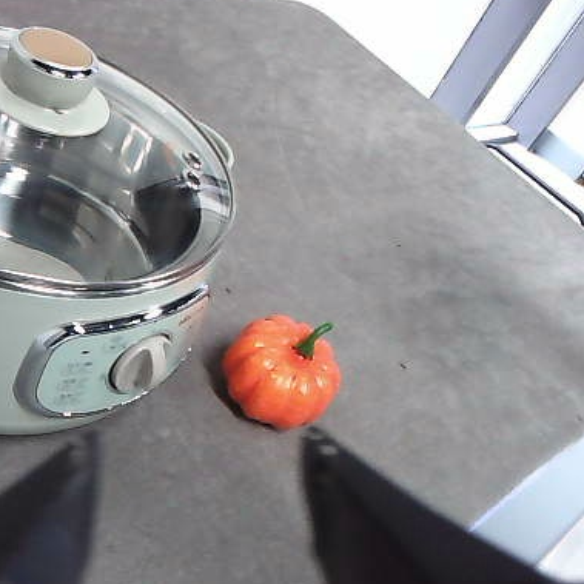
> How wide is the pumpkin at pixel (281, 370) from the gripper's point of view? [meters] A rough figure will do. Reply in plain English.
A grasp on the pumpkin at pixel (281, 370) requires a jaw opening of about 0.08m.
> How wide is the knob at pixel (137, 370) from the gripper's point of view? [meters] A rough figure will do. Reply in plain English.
A grasp on the knob at pixel (137, 370) requires a jaw opening of about 0.03m.
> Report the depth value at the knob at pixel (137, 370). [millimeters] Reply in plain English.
The range from the camera to the knob at pixel (137, 370) is 372mm.
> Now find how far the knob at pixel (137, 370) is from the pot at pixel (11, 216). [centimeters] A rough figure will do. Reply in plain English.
As the crow flies, the pot at pixel (11, 216) to the knob at pixel (137, 370) is 20cm.
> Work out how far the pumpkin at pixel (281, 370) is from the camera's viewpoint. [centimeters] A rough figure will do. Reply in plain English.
The distance between the lens and the pumpkin at pixel (281, 370) is 47cm.
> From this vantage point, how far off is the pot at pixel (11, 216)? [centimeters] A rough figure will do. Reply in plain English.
Seen from the camera, the pot at pixel (11, 216) lies at a depth of 51cm.
